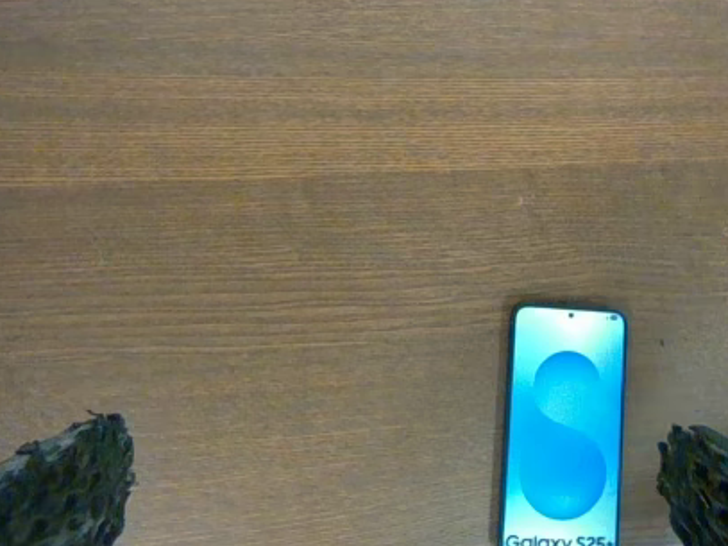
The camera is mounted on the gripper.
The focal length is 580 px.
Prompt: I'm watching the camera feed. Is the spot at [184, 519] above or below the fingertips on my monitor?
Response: below

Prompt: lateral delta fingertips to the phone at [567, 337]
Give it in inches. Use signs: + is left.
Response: -4.0

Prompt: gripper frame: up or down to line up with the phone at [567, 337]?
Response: down

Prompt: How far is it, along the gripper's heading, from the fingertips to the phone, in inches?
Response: 9.3

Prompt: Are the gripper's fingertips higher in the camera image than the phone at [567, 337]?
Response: no

